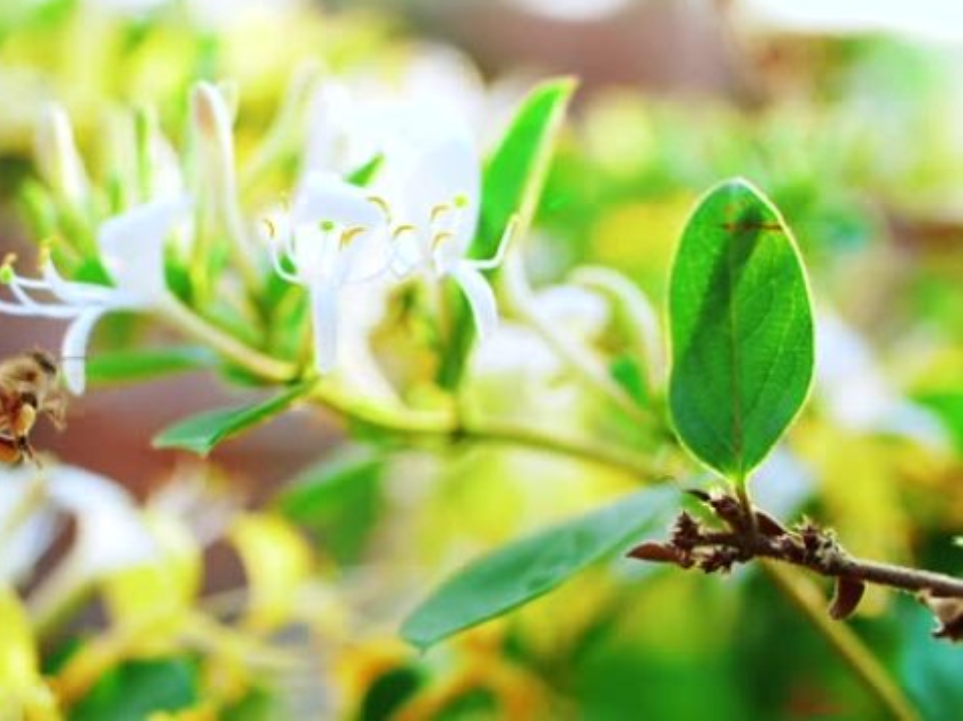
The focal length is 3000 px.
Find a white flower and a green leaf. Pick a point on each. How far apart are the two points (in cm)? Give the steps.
White flower: pixel (416, 184), depth ≈ 30.3 cm
Green leaf: pixel (506, 200), depth ≈ 31.3 cm
Gap across the image ≈ 1.0 cm
Depth gap = 31.3 - 30.3 = 1.0 cm
Straight-line distance = √(gap across the image² + depth gap²) = √(1.0² + 1.0²) = 1.4 cm
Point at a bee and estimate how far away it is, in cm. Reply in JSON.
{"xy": [1, 401], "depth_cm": 32.8}
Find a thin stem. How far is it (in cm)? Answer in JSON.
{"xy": [397, 413], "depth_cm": 32.8}
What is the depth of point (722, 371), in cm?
27.8
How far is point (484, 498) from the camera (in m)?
0.420
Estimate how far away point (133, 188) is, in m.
0.327
